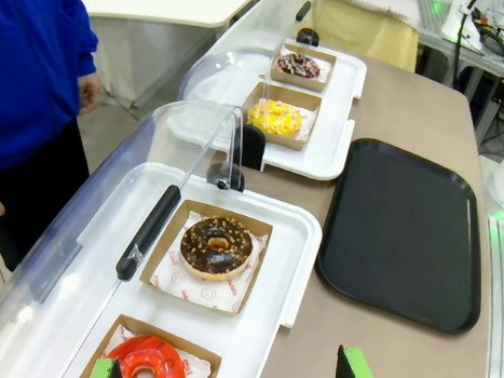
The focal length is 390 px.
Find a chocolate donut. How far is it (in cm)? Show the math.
Pixel: (217, 244)
Edge pixels: (180, 248), (252, 248)
Apparent span = 252 − 180 = 72 px
Physical span ≈ 9.2 cm
Depth = focal length × physical span / apparent span = 390 × 9.2 / 72 = 49.8 cm
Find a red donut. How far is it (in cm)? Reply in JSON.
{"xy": [142, 352], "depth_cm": 41.1}
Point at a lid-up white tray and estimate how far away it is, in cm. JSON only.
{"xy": [321, 160], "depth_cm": 63.3}
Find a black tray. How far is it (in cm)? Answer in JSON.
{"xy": [399, 252], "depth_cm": 53.3}
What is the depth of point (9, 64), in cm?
55.5
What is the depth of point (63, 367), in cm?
43.6
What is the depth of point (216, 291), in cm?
49.3
